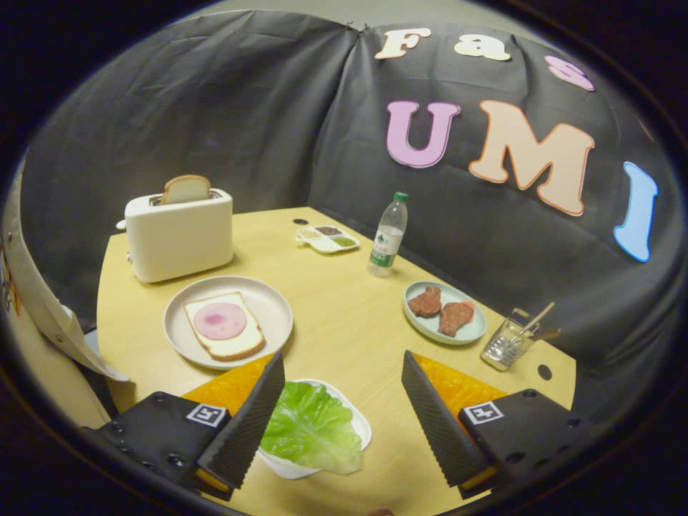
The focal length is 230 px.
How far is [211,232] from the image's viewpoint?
0.402 m

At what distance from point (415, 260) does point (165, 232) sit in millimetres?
742

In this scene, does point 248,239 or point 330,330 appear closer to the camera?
point 330,330

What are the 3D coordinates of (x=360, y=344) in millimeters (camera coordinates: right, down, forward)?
(27, 162, 362)

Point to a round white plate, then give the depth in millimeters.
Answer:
(269, 304), 384 millimeters

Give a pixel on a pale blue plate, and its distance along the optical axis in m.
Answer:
(426,326), 0.391 m

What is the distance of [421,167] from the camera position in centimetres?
69.9

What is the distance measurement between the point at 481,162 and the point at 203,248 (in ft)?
2.470

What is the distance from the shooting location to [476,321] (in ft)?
1.448

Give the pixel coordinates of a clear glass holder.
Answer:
(507, 346)

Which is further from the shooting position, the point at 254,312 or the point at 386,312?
the point at 386,312

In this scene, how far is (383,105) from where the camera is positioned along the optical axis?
2.372ft

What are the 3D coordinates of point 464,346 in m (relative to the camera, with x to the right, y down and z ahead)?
(0.236, 0.198, 0.388)

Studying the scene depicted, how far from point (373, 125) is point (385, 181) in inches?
11.15

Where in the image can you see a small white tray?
(360, 423)

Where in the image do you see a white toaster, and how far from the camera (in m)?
[179, 236], 0.351 m

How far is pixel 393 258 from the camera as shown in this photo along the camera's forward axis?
1.829ft

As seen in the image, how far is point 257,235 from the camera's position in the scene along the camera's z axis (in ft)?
2.114

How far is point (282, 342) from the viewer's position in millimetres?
293

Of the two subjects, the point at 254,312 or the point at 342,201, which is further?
the point at 342,201

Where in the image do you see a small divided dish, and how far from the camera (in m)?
(327, 239), 0.676 m

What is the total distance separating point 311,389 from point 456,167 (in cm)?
73.5

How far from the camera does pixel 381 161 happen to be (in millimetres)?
803
